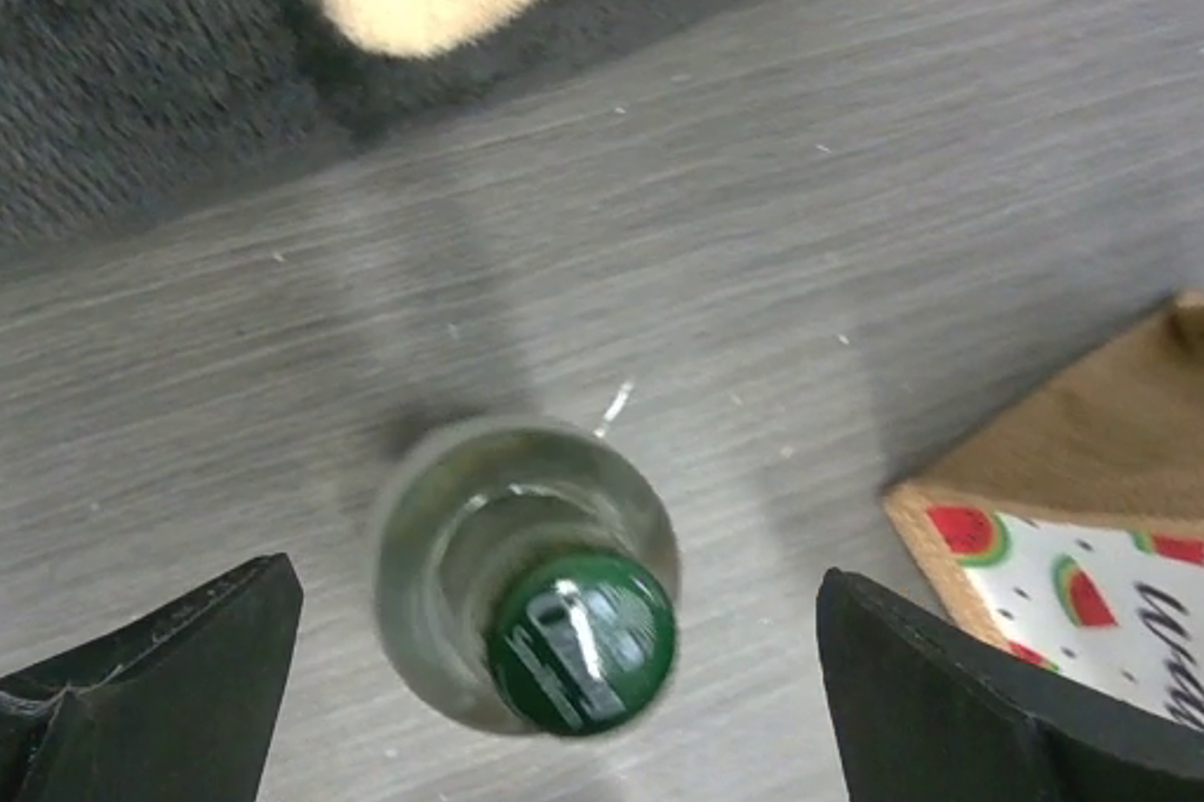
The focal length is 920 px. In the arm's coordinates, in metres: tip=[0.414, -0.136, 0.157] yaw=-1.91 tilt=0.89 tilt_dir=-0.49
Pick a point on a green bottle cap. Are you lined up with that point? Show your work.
Green bottle cap: pixel (582, 638)
Where the gripper would land if lowered vertically: (555, 584)
Error right in the image ≈ -0.002 m
Error up in the image ≈ -0.004 m
Image right, in the arm's axes = (cos(yaw), sin(yaw)) = (cos(-1.91), sin(-1.91)) = (-0.333, -0.943)
Image up, in the arm's axes = (-sin(yaw), cos(yaw)) = (0.943, -0.333)
Move = error right · image right + error up · image up = -0.002 · (-0.333, -0.943) + (-0.004) · (0.943, -0.333) = (-0.003, 0.003) m
Target = tip + move = (0.414, -0.136) + (-0.003, 0.003) = (0.411, -0.133) m
Length of the move = √((-0.003)² + 0.003²) = 0.004 m
Lined up (within 0.02 m)? 0.004 < 0.02, so yes
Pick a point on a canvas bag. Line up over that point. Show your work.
Canvas bag: pixel (1120, 532)
Where the gripper would land if lowered vertically: (555, 584)
Error right in the image ≈ 0.156 m
Error up in the image ≈ 0.004 m
Image right, in the arm's axes = (cos(yaw), sin(yaw)) = (cos(-1.91), sin(-1.91)) = (-0.333, -0.943)
Image up, in the arm's axes = (-sin(yaw), cos(yaw)) = (0.943, -0.333)
Move = error right · image right + error up · image up = 0.156 · (-0.333, -0.943) + 0.004 · (0.943, -0.333) = (-0.048, -0.148) m
Target = tip + move = (0.414, -0.136) + (-0.048, -0.148) = (0.366, -0.284) m
Length of the move = √((-0.048)² + (-0.148)²) = 0.156 m
Lined up to begin with (within 0.02 m)? 0.156 ≥ 0.02, so no
